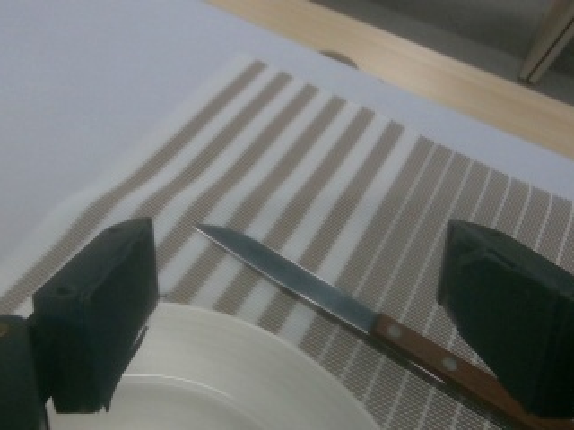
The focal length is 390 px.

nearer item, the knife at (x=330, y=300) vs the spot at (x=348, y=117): The knife at (x=330, y=300).
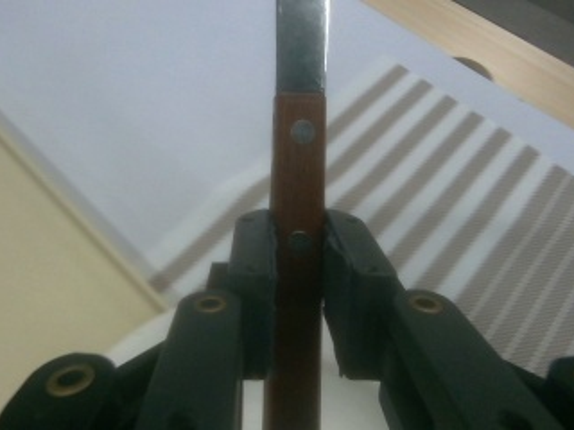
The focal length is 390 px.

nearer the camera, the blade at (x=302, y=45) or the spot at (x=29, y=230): The blade at (x=302, y=45).
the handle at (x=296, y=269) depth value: 3 inches.
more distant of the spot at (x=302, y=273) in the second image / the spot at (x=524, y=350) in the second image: The spot at (x=524, y=350) in the second image.
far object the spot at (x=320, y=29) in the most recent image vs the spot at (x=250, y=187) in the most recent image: The spot at (x=250, y=187) in the most recent image.
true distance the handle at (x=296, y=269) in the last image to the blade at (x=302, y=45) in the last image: 2 inches.
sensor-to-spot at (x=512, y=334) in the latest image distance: 9 inches.
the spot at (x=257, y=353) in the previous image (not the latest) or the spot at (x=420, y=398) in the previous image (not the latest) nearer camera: The spot at (x=257, y=353) in the previous image (not the latest).
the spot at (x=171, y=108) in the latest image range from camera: 11 inches.
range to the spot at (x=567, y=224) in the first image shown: 10 inches.
